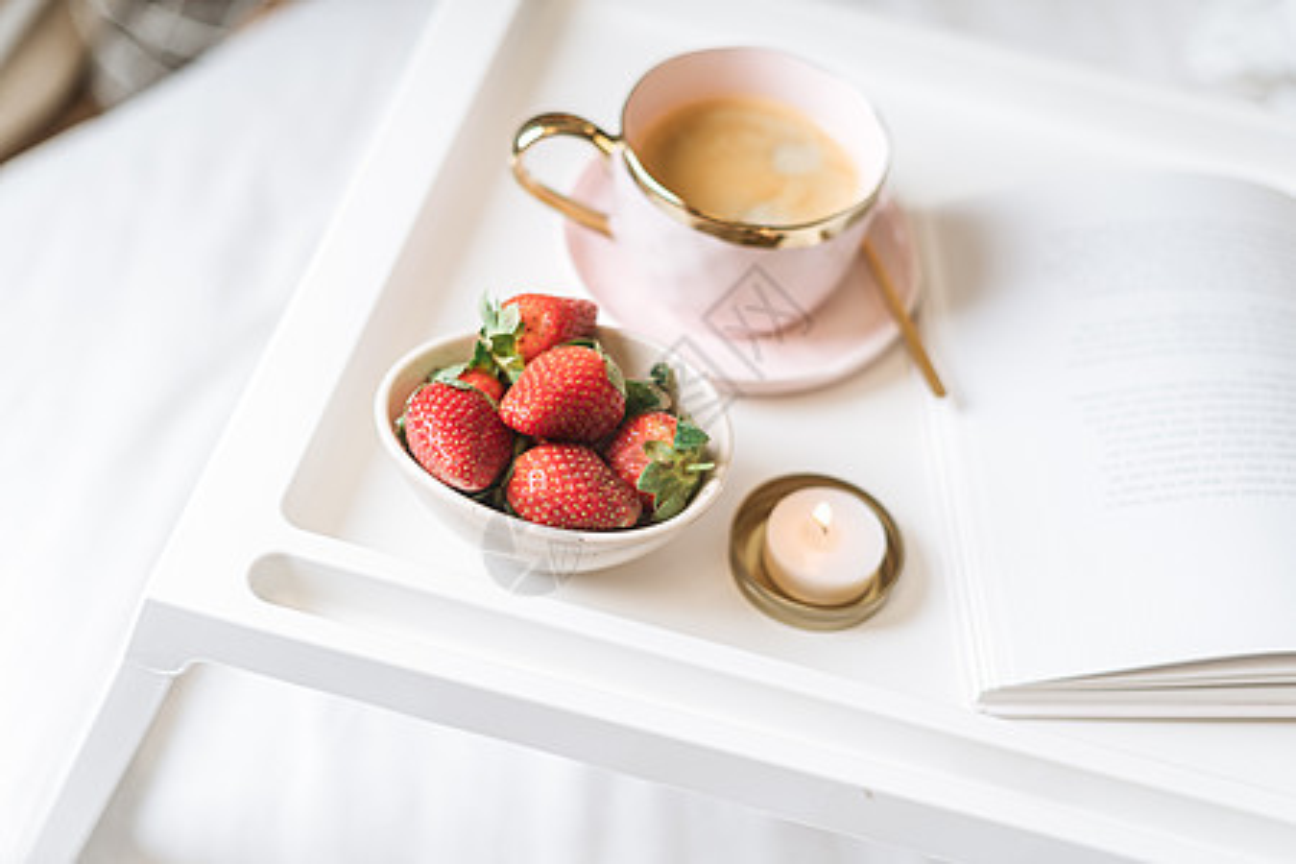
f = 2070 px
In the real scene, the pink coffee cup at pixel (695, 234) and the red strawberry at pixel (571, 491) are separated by 4.8 inches, point to point.
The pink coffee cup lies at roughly 27.4 inches from the camera.
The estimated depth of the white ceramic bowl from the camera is 24.5 inches.
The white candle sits 26.1 inches from the camera.
